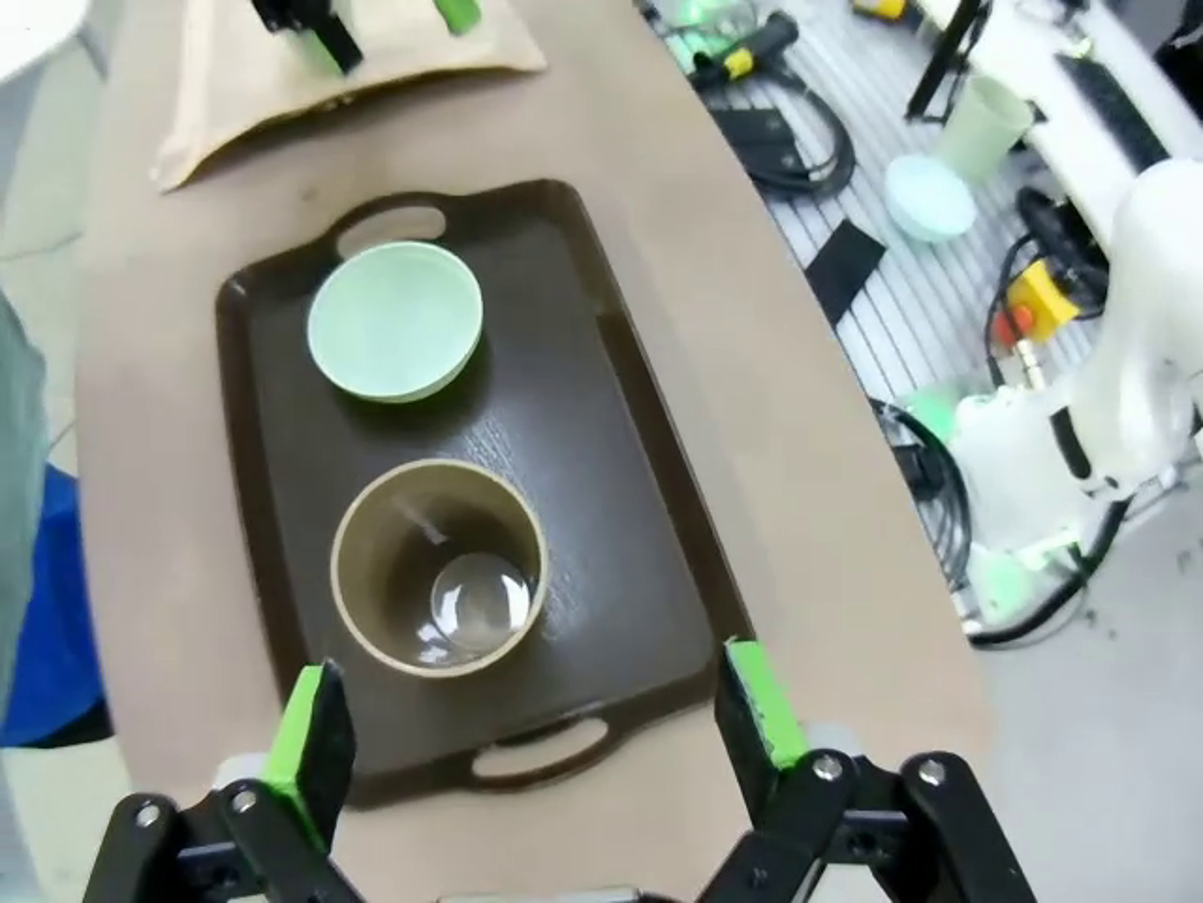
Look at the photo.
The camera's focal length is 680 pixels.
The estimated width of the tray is 28.3 cm.
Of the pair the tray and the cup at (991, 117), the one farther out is the cup.
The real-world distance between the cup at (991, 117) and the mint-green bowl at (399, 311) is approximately 63.8 cm.
